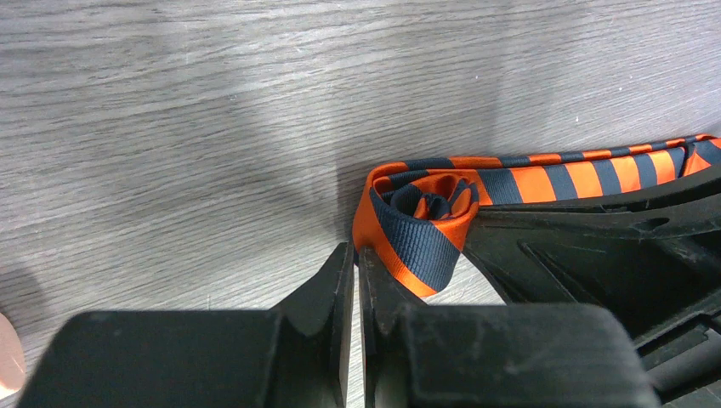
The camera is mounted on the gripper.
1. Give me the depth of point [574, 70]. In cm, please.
21.0 cm.
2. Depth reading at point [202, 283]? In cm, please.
14.2 cm.
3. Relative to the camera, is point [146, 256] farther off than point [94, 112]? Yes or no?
Yes.
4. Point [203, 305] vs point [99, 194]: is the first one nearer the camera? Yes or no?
No.
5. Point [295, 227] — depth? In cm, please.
15.4 cm.
